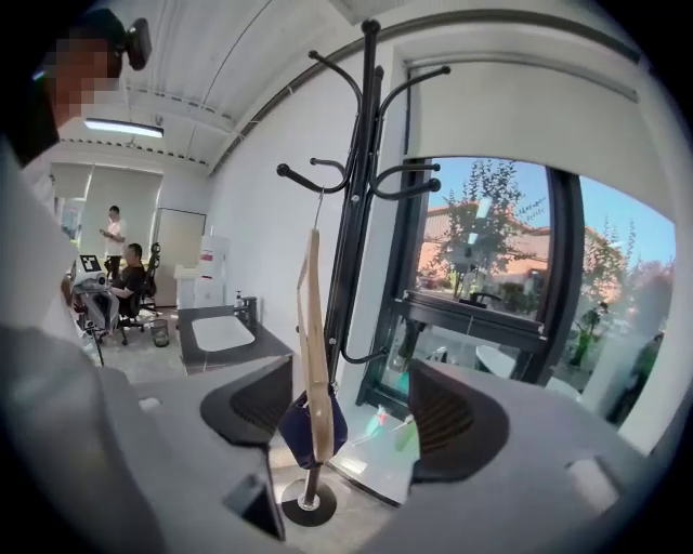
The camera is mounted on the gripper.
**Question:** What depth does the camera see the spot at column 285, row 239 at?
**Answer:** 81.9cm

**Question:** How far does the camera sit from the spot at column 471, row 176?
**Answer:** 55.1cm

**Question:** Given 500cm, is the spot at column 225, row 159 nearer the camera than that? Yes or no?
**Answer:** yes

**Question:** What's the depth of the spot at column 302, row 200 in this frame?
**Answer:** 74.7cm

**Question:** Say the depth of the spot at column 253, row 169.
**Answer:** 119.3cm

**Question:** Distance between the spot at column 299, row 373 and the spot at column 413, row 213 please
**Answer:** 95.1cm

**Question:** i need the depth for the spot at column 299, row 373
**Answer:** 73.7cm

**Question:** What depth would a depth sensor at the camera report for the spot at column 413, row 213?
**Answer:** 69.3cm

